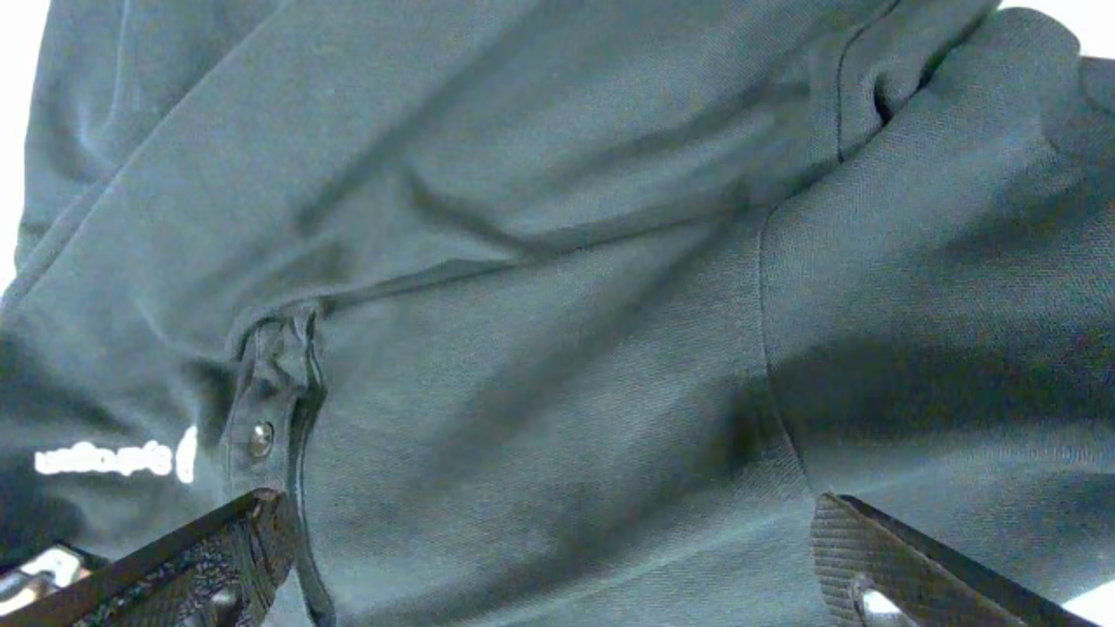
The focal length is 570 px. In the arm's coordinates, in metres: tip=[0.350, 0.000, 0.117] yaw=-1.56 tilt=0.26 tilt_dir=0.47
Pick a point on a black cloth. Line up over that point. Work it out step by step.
Black cloth: pixel (633, 269)
Spot straight below the gripper: (589, 356)
Error right in the picture ≈ 0.014 m
Error up in the picture ≈ 0.030 m
Picture right, in the arm's axes = (cos(yaw), sin(yaw)) = (cos(-1.56), sin(-1.56)) = (0.011, -1.000)
Picture up, in the arm's axes = (-sin(yaw), cos(yaw)) = (1.000, 0.011)
Move = error right · picture right + error up · picture up = 0.014 · (0.011, -1.000) + 0.030 · (1.000, 0.011) = (0.030, -0.014) m
New position = tip + move = (0.350, 0.000) + (0.030, -0.014) = (0.380, -0.014) m
Distance to move = √(0.030² + (-0.014)²) = 0.033 m
Already lined up (within 0.02 m)? 0.033 ≥ 0.02, so no
